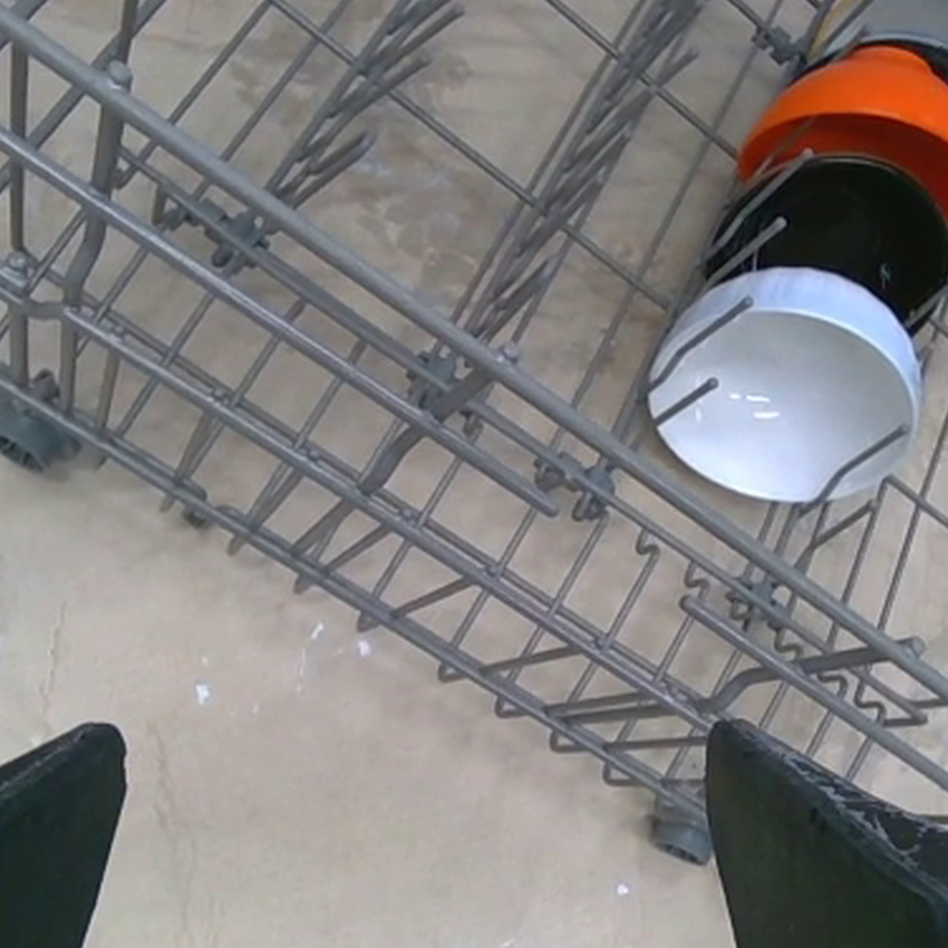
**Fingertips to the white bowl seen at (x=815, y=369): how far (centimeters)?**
33.2

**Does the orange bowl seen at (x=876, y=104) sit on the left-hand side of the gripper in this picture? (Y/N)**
N.

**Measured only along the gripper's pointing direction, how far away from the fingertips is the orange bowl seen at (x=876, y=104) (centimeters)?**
35.6

